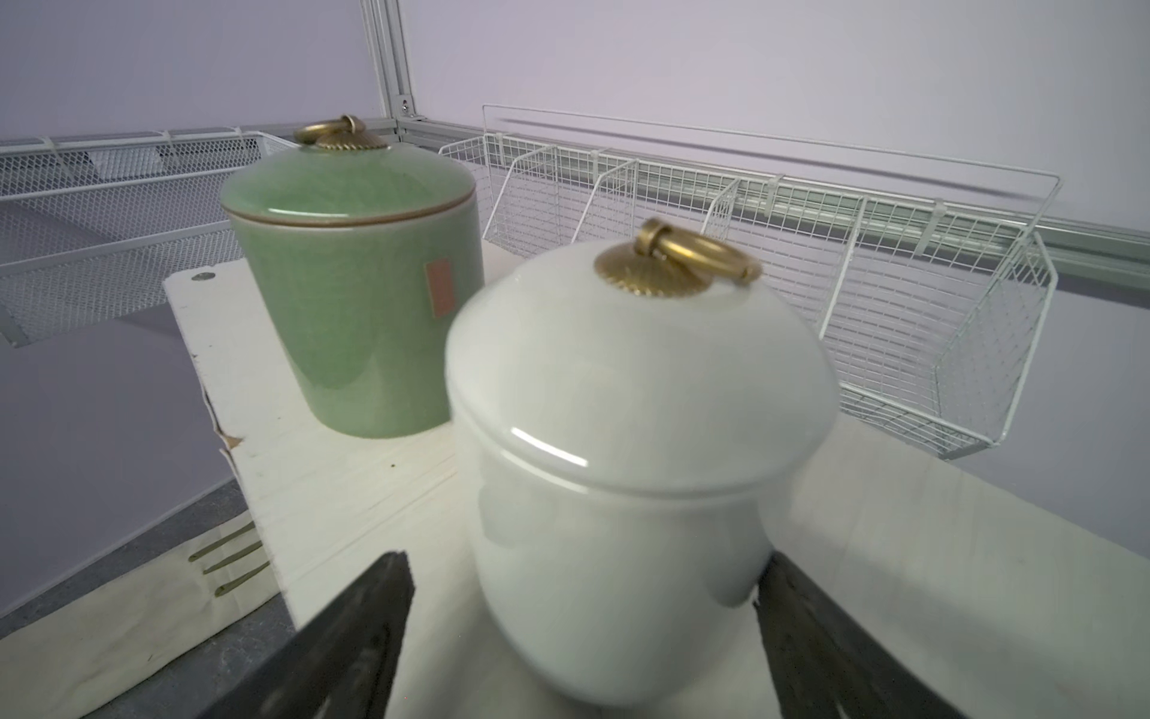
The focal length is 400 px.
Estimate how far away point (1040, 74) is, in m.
0.261
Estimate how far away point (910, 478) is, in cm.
15.0
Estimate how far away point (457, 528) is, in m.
0.127
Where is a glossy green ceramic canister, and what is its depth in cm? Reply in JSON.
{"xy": [353, 215], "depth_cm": 11.4}
